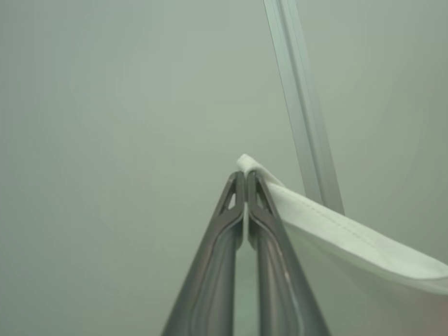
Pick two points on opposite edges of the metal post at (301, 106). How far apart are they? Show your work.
Physical size ≈ 6.5 cm
Edge pixels: (287, 110), (319, 103)
Size in the image = √((319 - 287)² + (110 - 103)²) = 33 px
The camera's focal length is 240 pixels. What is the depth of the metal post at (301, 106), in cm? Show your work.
Distance from the camera = focal length · physical size / size in the image = 240 · 6.5 / 33 = 47.3 cm
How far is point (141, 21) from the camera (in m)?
0.383
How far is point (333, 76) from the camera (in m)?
0.463
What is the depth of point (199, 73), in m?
0.430
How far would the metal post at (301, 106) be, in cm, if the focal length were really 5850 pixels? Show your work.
Distance from the camera = focal length · physical size / size in the image = 5850 · 6.5 / 33 = 1152.3 cm
